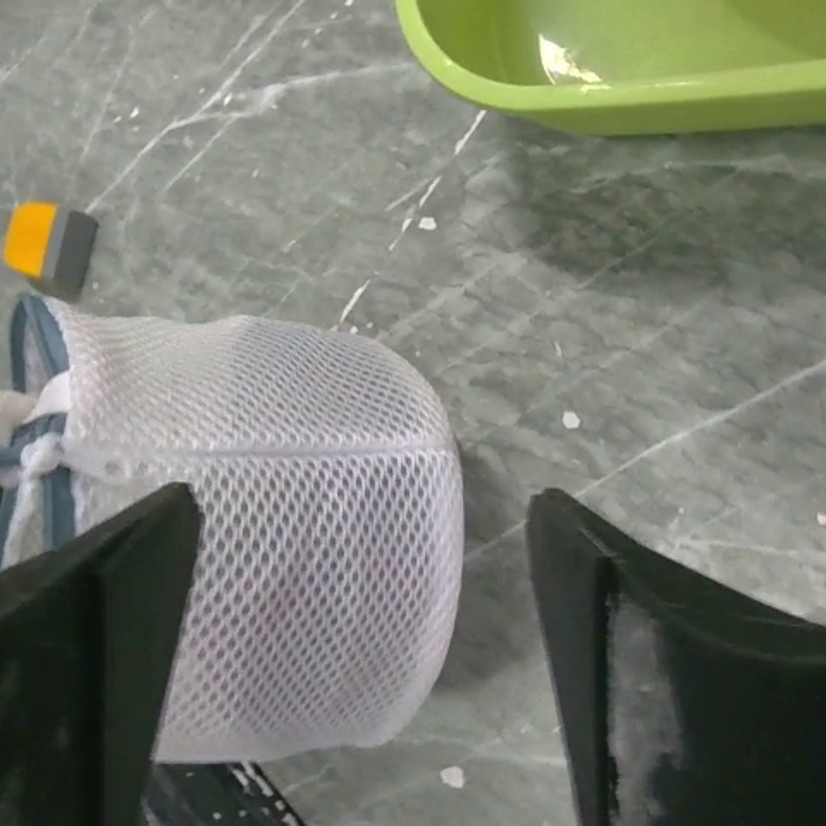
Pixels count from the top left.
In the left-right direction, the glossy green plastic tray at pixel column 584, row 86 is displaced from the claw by 7 centimetres right.
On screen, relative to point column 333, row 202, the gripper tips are lower.
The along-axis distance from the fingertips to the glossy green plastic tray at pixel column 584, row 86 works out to 15 centimetres.
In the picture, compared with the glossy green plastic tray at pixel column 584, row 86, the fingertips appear lower.
